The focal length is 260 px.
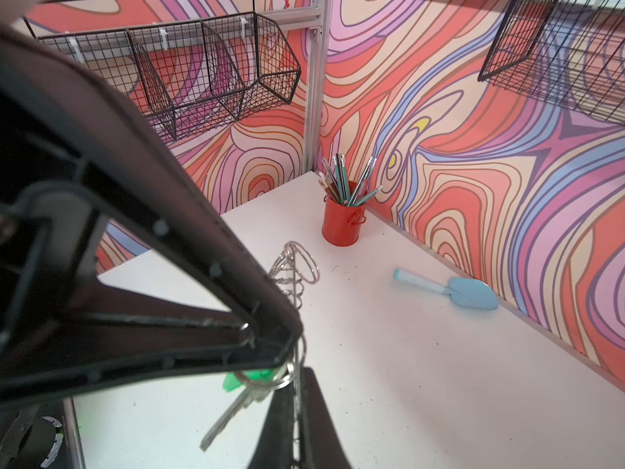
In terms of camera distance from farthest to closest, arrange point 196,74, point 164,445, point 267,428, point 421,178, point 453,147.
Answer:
point 421,178, point 453,147, point 196,74, point 164,445, point 267,428

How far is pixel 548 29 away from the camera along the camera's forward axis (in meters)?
0.39

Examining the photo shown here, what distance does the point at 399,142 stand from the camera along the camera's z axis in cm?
63.6

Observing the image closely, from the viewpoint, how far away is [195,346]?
0.07 m

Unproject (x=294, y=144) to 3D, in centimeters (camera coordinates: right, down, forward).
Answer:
(-6.0, -25.7, 79.8)

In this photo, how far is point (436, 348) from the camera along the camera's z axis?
1.614ft

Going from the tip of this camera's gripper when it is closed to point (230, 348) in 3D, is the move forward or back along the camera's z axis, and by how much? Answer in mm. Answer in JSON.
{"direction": "back", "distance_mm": 26}

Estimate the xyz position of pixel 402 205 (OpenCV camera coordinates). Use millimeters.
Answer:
(228, -70, 700)

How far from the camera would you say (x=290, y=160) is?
82.2cm

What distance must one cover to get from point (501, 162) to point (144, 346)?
1.997ft

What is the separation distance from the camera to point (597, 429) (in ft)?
1.42

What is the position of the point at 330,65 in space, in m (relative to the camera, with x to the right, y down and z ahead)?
(0.044, -0.413, 0.688)

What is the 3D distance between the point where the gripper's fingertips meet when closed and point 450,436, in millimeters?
440

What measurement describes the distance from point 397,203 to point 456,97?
256mm

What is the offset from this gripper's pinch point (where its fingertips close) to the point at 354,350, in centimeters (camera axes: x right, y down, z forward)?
(8.0, 14.4, 38.0)

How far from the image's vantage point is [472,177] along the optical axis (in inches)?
21.75

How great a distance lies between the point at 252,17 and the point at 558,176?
23.75 inches

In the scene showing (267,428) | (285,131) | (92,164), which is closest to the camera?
(92,164)

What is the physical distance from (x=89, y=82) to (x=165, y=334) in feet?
0.19

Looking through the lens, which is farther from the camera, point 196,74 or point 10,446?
point 196,74

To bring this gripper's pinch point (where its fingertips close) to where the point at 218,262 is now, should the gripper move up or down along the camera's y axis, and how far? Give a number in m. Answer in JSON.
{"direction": "up", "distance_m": 0.044}

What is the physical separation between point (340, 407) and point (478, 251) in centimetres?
42.9

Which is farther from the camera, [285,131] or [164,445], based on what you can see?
[285,131]

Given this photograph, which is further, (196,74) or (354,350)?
(196,74)

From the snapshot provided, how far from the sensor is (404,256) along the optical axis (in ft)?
2.08

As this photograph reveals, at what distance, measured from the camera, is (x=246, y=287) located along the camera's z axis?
6.3 centimetres

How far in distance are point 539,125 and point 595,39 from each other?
10.9 cm
